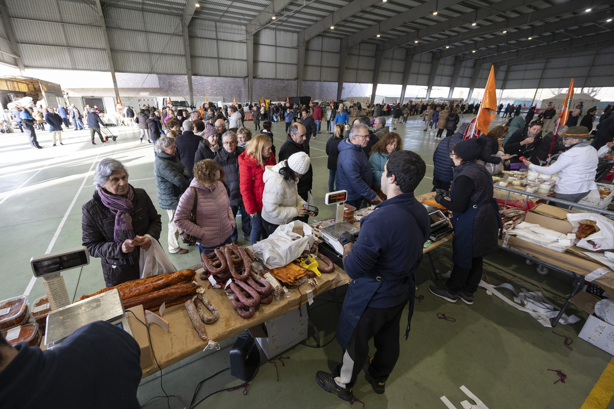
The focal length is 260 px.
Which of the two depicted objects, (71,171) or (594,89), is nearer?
(71,171)

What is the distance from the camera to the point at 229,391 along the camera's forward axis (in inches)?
87.4

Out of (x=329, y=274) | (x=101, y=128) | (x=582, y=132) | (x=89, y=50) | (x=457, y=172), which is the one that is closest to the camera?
(x=329, y=274)

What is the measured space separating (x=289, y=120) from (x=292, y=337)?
45.9 feet

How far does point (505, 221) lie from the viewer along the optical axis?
3.59 m

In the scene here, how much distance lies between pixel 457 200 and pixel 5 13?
25.9 m

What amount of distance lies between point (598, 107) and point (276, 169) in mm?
42029

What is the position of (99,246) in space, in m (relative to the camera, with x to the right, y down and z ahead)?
(-1.72, 0.35, 2.12)

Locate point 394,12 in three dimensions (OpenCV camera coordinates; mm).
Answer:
(6649, -14598, 19453)

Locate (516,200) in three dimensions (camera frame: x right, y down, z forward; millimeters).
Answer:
(3504, -73, 4293)

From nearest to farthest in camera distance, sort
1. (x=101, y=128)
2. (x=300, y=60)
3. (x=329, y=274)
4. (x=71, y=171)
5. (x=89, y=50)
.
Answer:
(x=329, y=274) → (x=71, y=171) → (x=101, y=128) → (x=89, y=50) → (x=300, y=60)

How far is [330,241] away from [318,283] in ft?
1.58

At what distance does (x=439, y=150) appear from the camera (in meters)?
4.40

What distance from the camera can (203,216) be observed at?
2809 millimetres

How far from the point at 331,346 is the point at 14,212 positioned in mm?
6906

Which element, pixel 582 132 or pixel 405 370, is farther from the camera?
pixel 582 132

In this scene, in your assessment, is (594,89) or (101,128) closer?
(101,128)

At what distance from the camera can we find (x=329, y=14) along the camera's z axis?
64.2ft

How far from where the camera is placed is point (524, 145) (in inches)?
263

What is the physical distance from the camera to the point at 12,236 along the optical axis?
4.42m

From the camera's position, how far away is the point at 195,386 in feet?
7.41

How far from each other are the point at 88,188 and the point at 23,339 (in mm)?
6764

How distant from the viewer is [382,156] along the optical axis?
4055 mm
